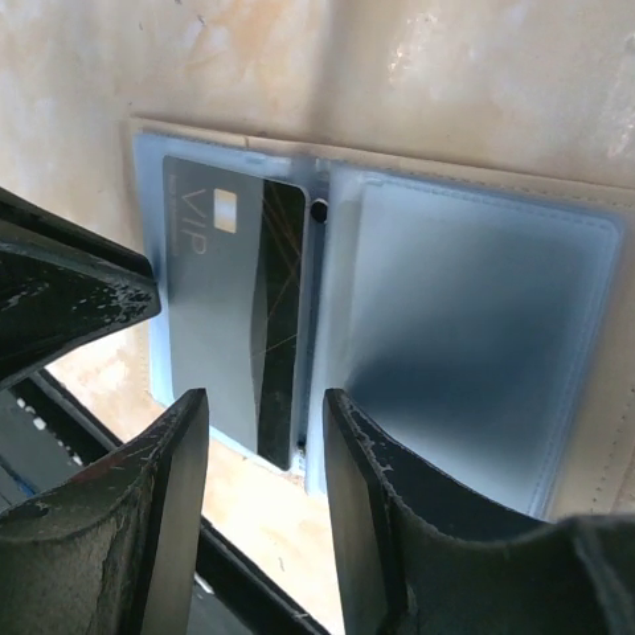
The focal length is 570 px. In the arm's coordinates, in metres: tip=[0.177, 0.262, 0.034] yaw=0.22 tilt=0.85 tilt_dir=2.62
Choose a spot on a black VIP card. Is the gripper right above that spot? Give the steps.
Black VIP card: at (236, 212)
Spot straight below the gripper: (296, 384)
Offset right in the image ≈ -0.019 m
Offset up in the image ≈ 0.045 m
Image right, in the arm's axes = (cos(yaw), sin(yaw)) = (cos(0.22), sin(0.22)) = (0.976, 0.218)
Image up, in the arm's axes = (-sin(yaw), cos(yaw)) = (-0.218, 0.976)
Move = offset right × image right + offset up × image up = -0.019 × (0.976, 0.218) + 0.045 × (-0.218, 0.976) = (-0.028, 0.040) m
Goal = tip + move = (0.177, 0.262) + (-0.028, 0.040) = (0.149, 0.302) m
Length of the move = √((-0.028)² + 0.040²) = 0.049 m
Lined up (within 0.02 m)? 0.049 ≥ 0.02, so no
